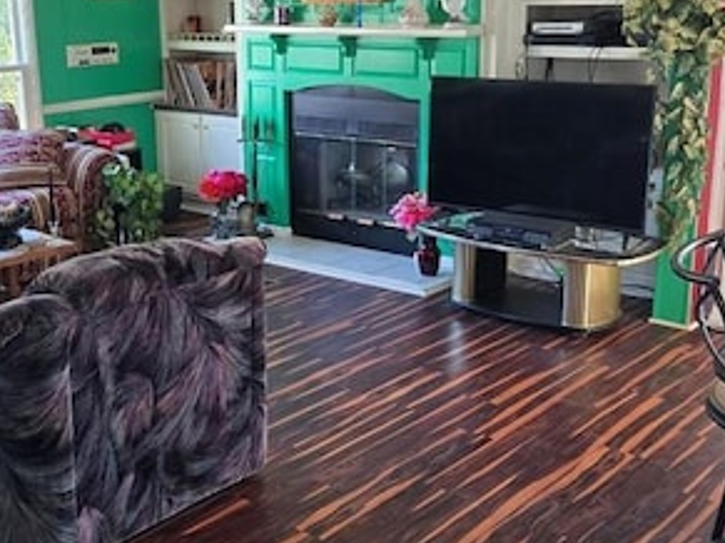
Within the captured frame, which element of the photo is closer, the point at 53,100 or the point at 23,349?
the point at 23,349

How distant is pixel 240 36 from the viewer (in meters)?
6.78

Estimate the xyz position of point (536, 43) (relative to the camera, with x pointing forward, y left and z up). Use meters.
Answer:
(5.55, -0.91, 1.20)

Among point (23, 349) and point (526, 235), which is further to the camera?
point (526, 235)

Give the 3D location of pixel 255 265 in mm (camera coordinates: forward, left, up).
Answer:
(3355, 353, 20)

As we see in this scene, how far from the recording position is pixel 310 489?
3.54 metres

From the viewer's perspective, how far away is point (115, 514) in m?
3.11

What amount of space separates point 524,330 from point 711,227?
99cm

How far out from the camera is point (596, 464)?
377 centimetres

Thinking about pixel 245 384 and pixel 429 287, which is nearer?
pixel 245 384

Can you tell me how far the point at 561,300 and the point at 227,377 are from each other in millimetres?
2379

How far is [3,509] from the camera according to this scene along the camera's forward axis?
300 centimetres

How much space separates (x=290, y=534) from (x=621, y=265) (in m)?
2.30

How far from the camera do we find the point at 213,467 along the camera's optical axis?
343 centimetres

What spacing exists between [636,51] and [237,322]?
2.68 metres

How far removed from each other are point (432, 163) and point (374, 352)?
116cm

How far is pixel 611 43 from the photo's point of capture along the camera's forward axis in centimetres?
529

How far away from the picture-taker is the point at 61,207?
5968mm

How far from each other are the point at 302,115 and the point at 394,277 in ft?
4.50

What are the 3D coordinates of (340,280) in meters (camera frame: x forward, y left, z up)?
(5.98, 0.14, -0.05)

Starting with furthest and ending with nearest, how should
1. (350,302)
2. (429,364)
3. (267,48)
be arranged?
(267,48), (350,302), (429,364)

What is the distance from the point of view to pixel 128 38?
7628mm

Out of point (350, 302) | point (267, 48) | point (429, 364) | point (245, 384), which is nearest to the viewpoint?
point (245, 384)
